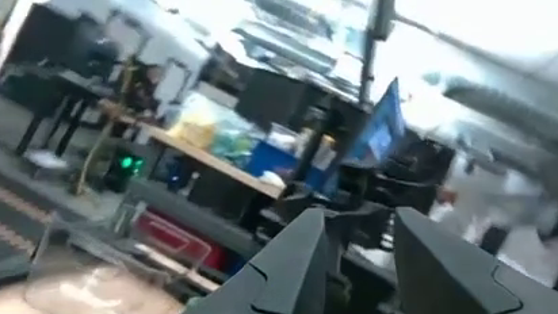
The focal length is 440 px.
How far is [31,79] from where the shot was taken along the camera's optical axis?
3.920m

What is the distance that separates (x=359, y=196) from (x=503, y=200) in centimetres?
419.0

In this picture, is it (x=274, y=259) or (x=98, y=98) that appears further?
(x=98, y=98)

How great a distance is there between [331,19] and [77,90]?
2.528 meters

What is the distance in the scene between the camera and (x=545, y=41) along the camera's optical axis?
11.672 ft

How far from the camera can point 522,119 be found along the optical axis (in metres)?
4.206

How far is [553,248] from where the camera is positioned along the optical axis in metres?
3.909

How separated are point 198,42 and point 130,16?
0.742m

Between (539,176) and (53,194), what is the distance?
4.389 metres

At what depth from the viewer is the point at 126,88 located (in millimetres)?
4298

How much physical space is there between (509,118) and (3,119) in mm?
4796

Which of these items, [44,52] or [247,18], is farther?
[247,18]

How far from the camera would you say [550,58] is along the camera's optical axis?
12.094ft

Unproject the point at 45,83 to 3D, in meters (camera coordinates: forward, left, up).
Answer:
(3.940, 2.015, 0.640)

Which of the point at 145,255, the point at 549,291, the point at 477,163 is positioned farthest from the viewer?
the point at 477,163

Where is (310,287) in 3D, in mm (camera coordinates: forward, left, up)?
(77, -6, -23)

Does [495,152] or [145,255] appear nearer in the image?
[145,255]

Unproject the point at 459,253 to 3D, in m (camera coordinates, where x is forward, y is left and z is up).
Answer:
(0.076, -0.032, -0.017)

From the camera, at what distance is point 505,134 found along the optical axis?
4396mm

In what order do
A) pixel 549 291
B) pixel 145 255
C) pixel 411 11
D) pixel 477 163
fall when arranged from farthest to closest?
1. pixel 477 163
2. pixel 411 11
3. pixel 145 255
4. pixel 549 291

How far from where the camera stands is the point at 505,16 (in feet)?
11.509

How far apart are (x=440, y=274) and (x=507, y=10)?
4.023 metres

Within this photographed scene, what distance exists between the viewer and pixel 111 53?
14.260 ft
